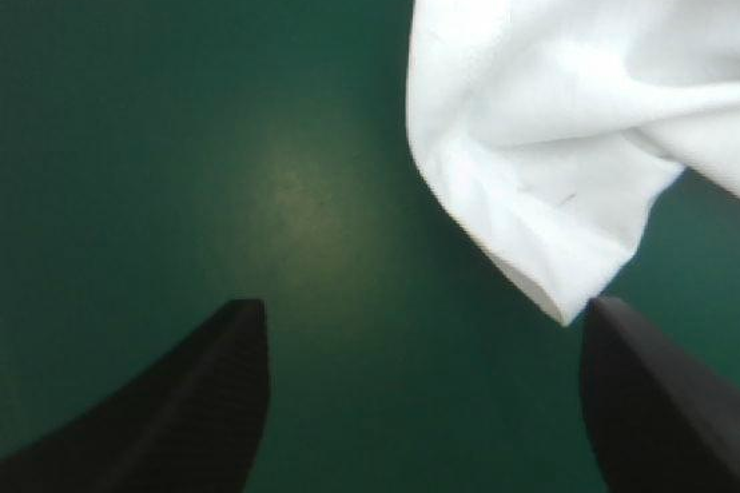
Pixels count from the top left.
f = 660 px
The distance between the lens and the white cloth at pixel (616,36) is 17.2 centimetres.
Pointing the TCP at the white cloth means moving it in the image up.
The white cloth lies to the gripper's right.
